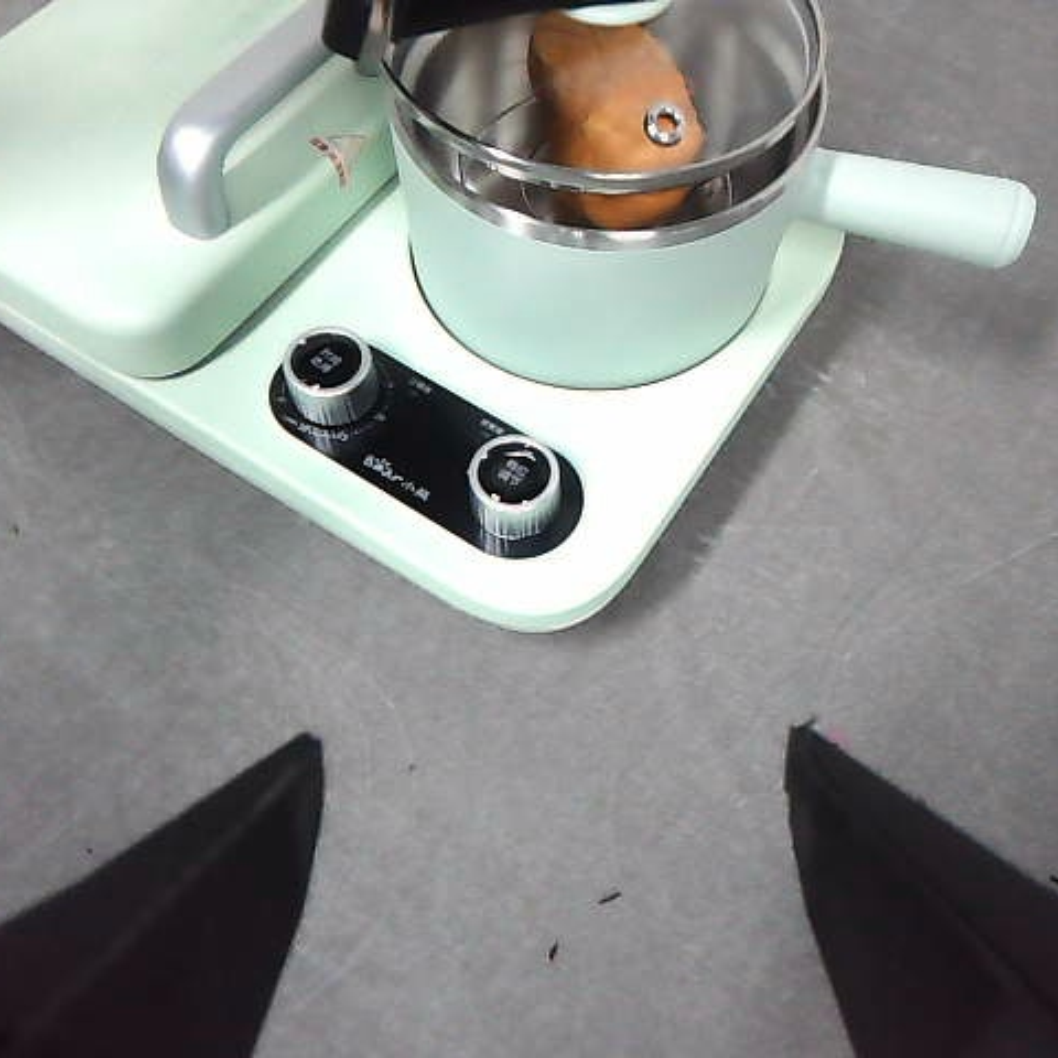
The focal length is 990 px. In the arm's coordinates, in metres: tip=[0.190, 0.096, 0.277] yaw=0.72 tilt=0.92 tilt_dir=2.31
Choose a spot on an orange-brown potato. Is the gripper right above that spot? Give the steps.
Orange-brown potato: at (591, 131)
Where the gripper would land: (562, 1006)
Error right in the image ≈ 0.010 m
Error up in the image ≈ 0.263 m
Image right, in the arm's axes = (cos(yaw), sin(yaw)) = (cos(0.72), sin(0.72)) = (0.752, 0.659)
Image up, in the arm's axes = (-sin(yaw), cos(yaw)) = (-0.659, 0.752)
Move = error right × image right + error up × image up = 0.010 × (0.752, 0.659) + 0.263 × (-0.659, 0.752) = (-0.166, 0.204) m
Target = tip + move = (0.190, 0.096) + (-0.166, 0.204) = (0.024, 0.300) m
Length of the move = √((-0.166)² + 0.204²) = 0.263 m
Lined up (within 0.02 m)? 0.263 ≥ 0.02, so no
